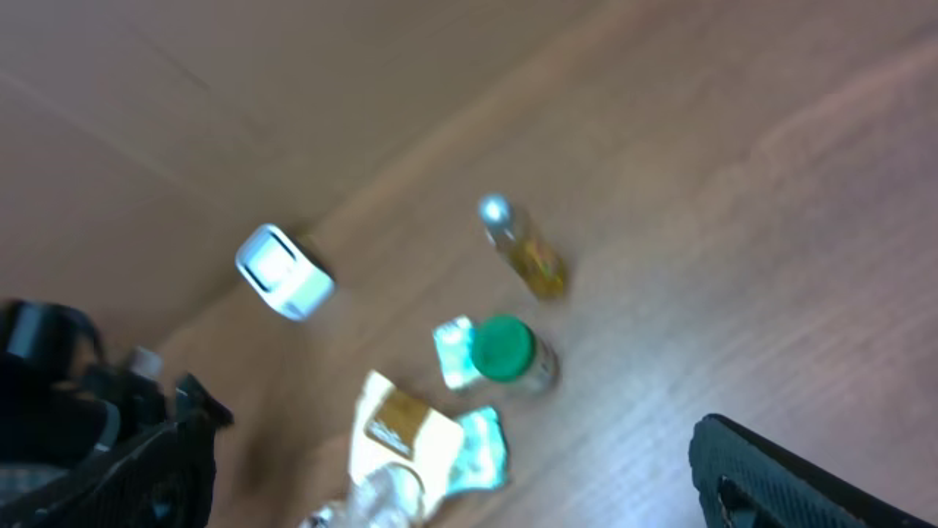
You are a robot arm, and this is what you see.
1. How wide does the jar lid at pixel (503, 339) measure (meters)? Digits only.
0.064
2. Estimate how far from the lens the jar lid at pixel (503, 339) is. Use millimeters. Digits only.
477
